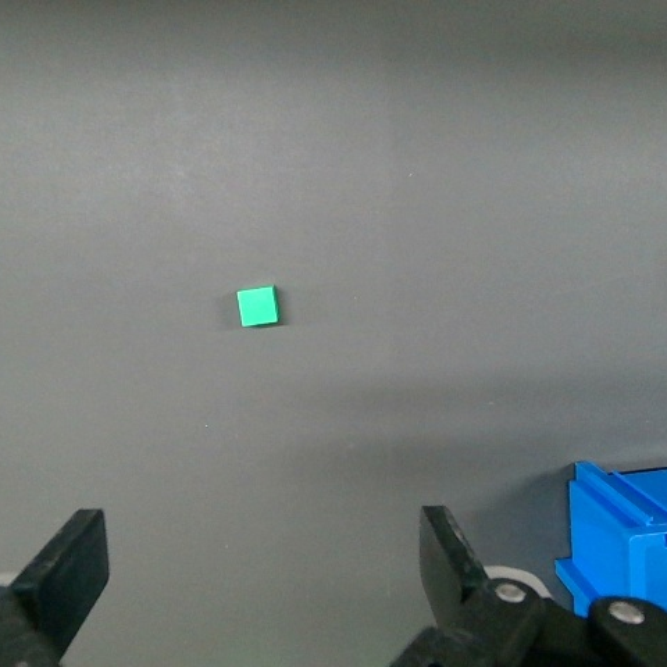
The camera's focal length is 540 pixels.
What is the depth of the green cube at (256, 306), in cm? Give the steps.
Real size ~ 4.0 cm
Opposite edges: (239, 309), (277, 303)
Size in the image = sqrt((277 - 239)**2 + (309 - 303)**2) = 38 px
Distance from the camera = focal length * real size / size in the image = 540 * 4.0 / 38 = 56.8 cm
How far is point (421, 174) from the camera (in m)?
0.542
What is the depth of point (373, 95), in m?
0.531
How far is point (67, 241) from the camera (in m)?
0.556
